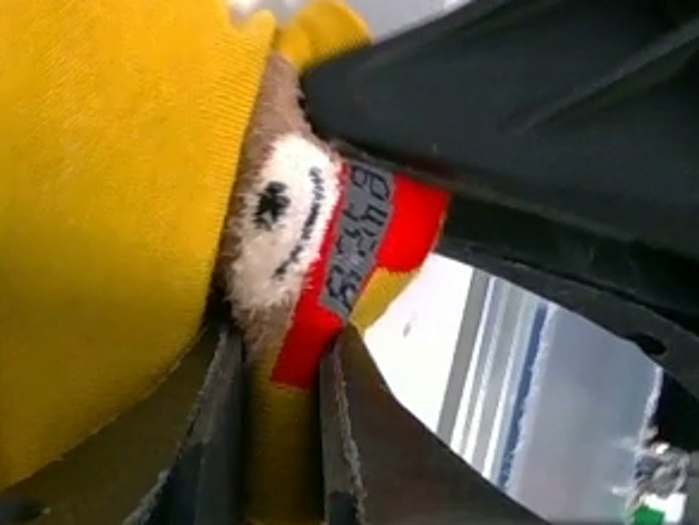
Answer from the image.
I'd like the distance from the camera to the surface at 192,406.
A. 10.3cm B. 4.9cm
A
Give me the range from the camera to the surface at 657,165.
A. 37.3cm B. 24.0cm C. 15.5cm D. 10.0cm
C
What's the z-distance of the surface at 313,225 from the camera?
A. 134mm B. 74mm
A
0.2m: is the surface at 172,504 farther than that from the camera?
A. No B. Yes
A
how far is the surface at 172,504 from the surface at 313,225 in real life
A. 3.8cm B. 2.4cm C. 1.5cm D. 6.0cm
D
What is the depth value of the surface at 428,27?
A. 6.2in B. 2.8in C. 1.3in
A
